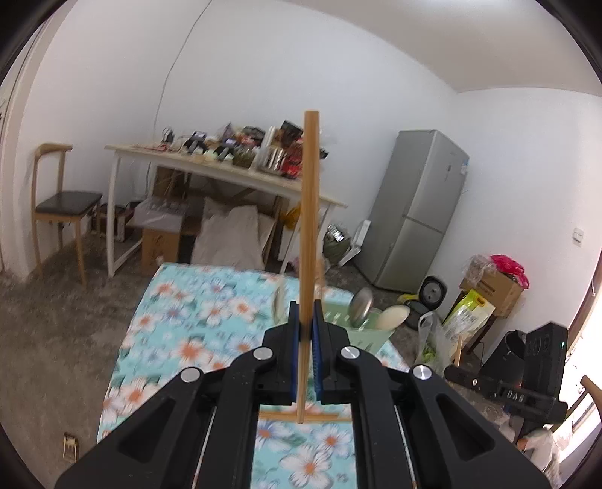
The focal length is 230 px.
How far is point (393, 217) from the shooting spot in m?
2.045

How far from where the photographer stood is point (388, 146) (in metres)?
2.189

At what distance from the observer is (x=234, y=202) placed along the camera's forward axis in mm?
1793

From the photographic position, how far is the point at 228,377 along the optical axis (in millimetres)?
65

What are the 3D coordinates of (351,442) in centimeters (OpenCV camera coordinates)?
(7.3, 27.8, 25.1)

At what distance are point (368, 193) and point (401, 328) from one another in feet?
4.755

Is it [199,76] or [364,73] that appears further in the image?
[364,73]

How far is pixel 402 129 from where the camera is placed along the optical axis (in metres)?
2.132

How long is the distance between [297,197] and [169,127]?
176.7cm

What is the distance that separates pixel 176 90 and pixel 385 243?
257.1 centimetres

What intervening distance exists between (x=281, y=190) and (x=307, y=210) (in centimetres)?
93.7

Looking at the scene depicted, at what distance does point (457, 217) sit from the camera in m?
1.991

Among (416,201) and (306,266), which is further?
(416,201)

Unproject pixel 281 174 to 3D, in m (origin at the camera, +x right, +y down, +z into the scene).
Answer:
(-0.119, -0.486, 1.368)

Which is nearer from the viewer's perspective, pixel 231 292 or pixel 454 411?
pixel 454 411

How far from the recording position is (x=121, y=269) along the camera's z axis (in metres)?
1.083

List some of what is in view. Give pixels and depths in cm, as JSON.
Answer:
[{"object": "green utensil basket", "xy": [358, 331], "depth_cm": 31.0}, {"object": "upright chopstick", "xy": [309, 211], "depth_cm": 7.8}]

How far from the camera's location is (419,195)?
5.949 ft
